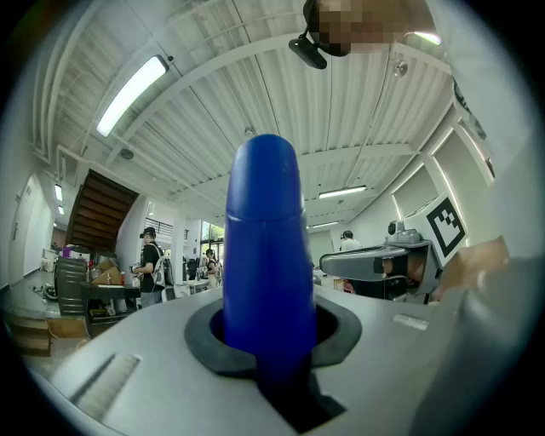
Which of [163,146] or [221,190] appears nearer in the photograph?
[163,146]

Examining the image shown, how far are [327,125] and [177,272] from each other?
4010 mm

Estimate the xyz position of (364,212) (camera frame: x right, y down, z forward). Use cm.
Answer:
(370.3, -18.7, 457.7)

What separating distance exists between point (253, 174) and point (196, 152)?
2243 millimetres

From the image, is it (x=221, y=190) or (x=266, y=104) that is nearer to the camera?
(x=266, y=104)

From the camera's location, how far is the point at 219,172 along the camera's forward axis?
2.260 metres

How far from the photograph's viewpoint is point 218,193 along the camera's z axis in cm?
295.1

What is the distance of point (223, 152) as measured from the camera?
5.965 feet

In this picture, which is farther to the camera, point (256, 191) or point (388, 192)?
point (388, 192)

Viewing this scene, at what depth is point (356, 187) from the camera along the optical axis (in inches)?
104.75

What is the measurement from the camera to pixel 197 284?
8.677 ft

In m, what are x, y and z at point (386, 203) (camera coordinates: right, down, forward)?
(3.654, -0.424, 3.341)

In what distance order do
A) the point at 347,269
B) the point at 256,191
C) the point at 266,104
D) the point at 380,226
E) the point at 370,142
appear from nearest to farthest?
the point at 256,191
the point at 347,269
the point at 266,104
the point at 370,142
the point at 380,226

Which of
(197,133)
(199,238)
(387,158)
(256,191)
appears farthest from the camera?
(199,238)

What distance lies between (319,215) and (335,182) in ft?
7.221

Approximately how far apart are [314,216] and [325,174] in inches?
104.05

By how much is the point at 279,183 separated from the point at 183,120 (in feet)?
6.447

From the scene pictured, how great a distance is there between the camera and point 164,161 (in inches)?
66.87

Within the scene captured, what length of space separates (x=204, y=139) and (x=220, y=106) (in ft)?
1.826

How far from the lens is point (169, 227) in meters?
7.148

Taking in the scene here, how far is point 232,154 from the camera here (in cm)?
190.6

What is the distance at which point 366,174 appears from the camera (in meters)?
2.705

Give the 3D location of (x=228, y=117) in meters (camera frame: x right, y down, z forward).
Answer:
(-0.541, -1.228, 1.293)
